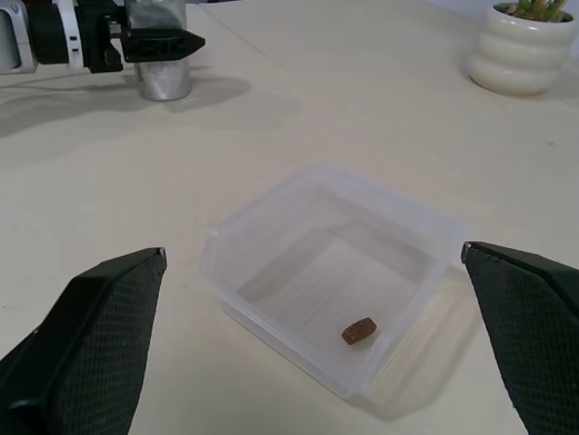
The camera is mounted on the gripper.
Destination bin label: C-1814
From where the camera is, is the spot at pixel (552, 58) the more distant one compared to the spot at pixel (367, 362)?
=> Yes
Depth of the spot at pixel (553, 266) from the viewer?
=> 7.8 cm
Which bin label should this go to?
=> It should go to bin C-1814.
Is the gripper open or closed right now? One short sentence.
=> The gripper is open, with its two jaws wide apart.
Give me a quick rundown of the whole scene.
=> A shallow translucent plastic container with a small brown piece inside sits on a pale tabletop, between two black gripper jaws. Behind it at the upper left are a silvery cylindrical object and a black and white device, and at the upper right there's a plant in a ridged white pot.
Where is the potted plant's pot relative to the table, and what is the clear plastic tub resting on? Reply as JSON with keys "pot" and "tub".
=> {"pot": "on the table", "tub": "on the table"}
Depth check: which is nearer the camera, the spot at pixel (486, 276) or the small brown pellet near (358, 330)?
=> The spot at pixel (486, 276)
